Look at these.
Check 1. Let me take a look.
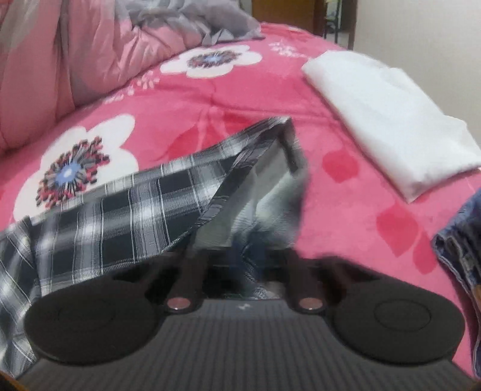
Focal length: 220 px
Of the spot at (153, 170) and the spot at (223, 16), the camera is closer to the spot at (153, 170).
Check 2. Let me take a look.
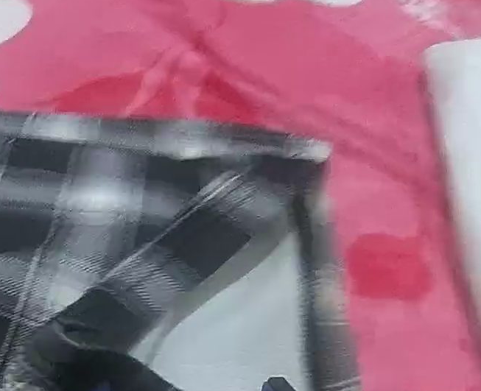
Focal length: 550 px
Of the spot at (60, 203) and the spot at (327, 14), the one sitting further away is the spot at (327, 14).
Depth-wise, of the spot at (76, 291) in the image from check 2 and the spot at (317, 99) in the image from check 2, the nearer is the spot at (76, 291) in the image from check 2.
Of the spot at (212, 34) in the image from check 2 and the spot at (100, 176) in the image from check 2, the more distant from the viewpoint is the spot at (212, 34) in the image from check 2.
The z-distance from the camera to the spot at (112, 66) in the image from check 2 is 33.0 cm.
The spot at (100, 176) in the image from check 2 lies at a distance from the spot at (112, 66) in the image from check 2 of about 12.1 cm.
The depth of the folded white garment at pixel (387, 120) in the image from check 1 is 21.4 cm.
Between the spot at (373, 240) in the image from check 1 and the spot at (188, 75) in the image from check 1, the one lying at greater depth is the spot at (188, 75) in the image from check 1.
